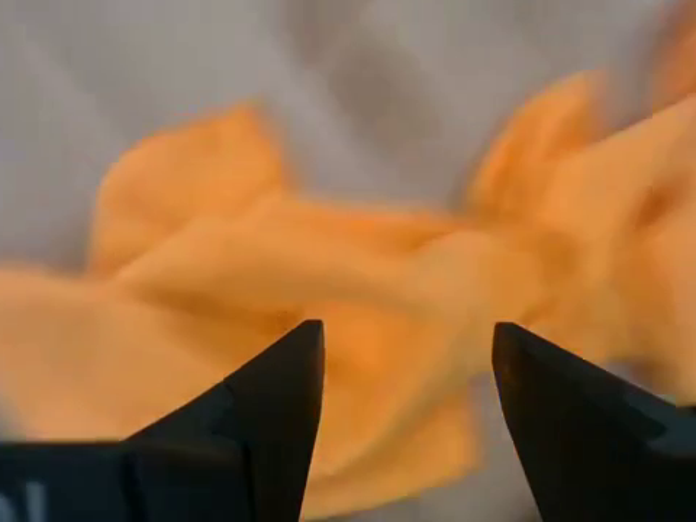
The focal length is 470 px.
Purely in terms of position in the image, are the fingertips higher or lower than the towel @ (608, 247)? Lower.
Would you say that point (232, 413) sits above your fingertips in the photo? No.
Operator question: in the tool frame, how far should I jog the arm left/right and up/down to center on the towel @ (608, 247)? Right by 10.8 cm and down by 2.0 cm.
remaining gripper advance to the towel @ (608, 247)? Approx. 12.9 cm.
